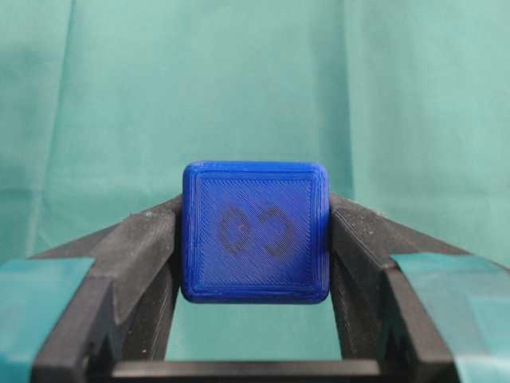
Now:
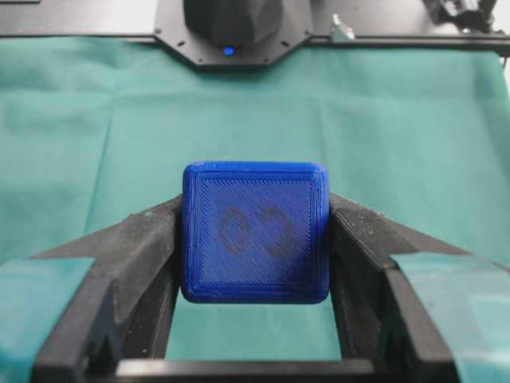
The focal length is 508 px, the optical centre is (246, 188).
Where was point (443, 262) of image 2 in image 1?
on the gripper
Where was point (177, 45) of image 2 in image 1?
out of view
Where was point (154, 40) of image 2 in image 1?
out of view
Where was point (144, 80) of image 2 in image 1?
out of view
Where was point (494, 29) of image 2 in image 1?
out of view
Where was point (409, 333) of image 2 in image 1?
on the gripper
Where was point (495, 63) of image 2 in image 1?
out of view
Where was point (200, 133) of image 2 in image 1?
out of view
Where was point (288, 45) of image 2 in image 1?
out of view
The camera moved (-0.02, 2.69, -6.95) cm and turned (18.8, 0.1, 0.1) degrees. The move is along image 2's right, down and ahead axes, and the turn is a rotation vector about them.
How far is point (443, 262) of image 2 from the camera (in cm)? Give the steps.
In image 1: it moves with the camera, so can't triangulate
Depth ≈ 10.0 cm
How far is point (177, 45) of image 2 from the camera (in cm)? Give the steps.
In image 1: out of view, so can't triangulate
Depth ≈ 61.2 cm
